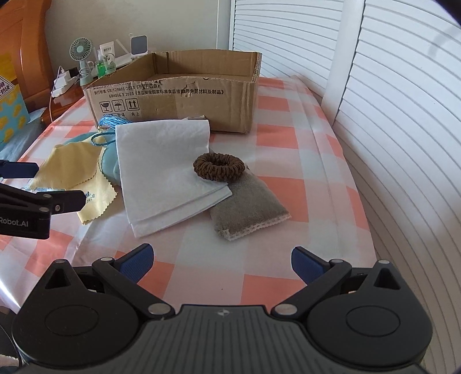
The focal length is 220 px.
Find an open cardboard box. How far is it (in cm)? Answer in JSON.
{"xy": [179, 95], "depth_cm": 24.1}
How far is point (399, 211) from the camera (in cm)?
25.8
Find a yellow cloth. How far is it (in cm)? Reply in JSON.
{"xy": [75, 170], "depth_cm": 20.4}
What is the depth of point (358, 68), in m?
0.264
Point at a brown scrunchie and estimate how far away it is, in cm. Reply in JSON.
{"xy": [219, 167], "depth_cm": 18.9}
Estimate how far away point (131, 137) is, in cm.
18.8
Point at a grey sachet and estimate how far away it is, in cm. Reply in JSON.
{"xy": [248, 210], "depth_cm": 18.2}
